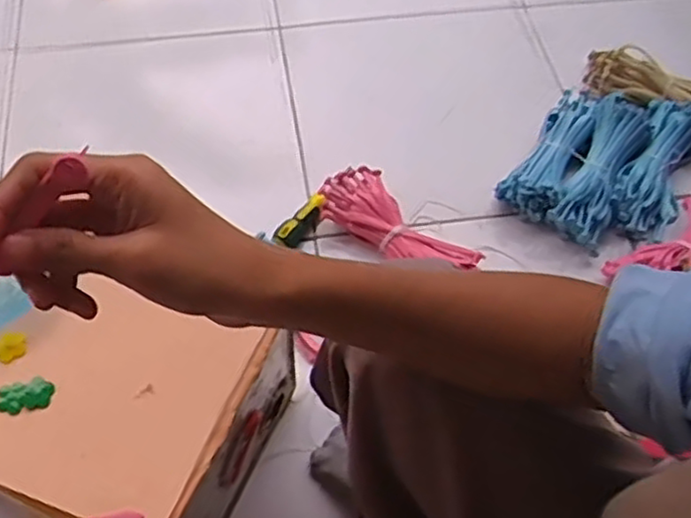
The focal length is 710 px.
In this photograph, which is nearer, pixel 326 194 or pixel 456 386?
pixel 456 386

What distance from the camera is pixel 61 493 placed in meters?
0.483

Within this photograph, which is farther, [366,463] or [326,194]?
[326,194]

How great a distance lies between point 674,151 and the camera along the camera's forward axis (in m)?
0.909

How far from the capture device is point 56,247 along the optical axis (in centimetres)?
27.9

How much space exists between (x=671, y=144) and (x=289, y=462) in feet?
2.019

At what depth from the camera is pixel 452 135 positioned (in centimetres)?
123.0

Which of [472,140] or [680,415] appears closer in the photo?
[680,415]

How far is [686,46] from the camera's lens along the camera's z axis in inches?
49.95

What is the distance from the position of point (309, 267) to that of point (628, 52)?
2.691 feet

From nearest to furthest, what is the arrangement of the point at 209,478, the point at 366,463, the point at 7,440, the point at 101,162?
the point at 101,162 < the point at 366,463 < the point at 7,440 < the point at 209,478

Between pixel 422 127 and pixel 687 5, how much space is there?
1.544 ft

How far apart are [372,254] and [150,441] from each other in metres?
0.428

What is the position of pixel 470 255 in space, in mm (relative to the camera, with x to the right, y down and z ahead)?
(145, -4, 831)

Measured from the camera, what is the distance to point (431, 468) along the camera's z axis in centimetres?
42.3

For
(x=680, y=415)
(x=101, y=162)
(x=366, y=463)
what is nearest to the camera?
(x=101, y=162)

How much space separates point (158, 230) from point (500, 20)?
91.6 centimetres

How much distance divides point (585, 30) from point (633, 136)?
1.359 feet

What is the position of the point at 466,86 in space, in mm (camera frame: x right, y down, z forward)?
(197, -282, 1159)

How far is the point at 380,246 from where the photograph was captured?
852mm

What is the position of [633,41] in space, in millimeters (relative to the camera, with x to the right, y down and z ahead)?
(506, -381, 1258)

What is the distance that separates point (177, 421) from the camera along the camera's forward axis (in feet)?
1.675

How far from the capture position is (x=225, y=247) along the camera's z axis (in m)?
0.293
